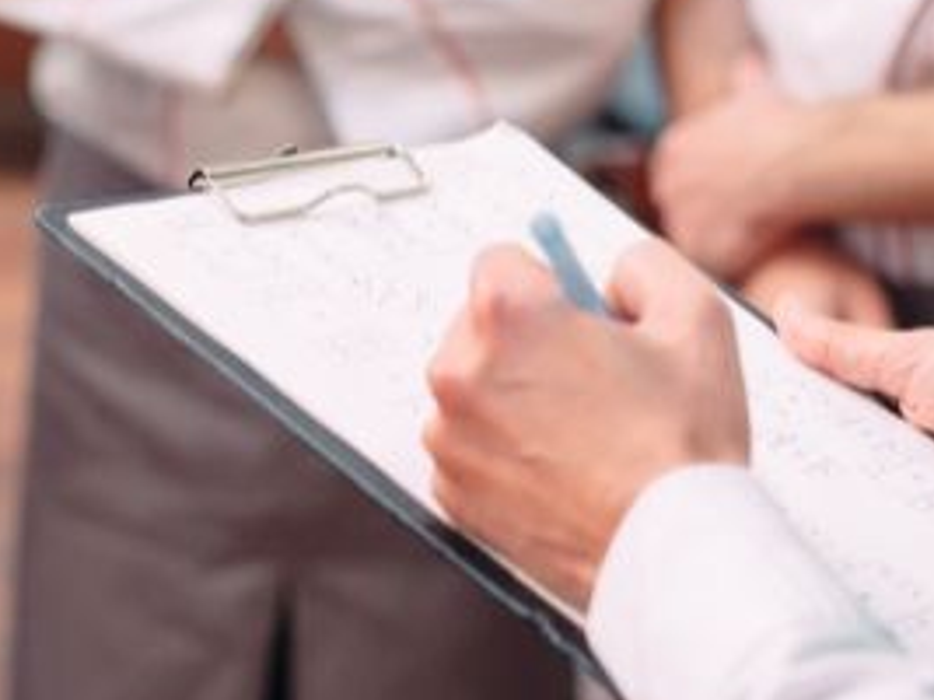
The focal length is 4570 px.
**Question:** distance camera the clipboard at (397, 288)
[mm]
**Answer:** 1236 mm

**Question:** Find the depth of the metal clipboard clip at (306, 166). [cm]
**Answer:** 126.0 cm

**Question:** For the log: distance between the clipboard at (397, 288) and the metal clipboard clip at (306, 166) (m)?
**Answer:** 0.048 m

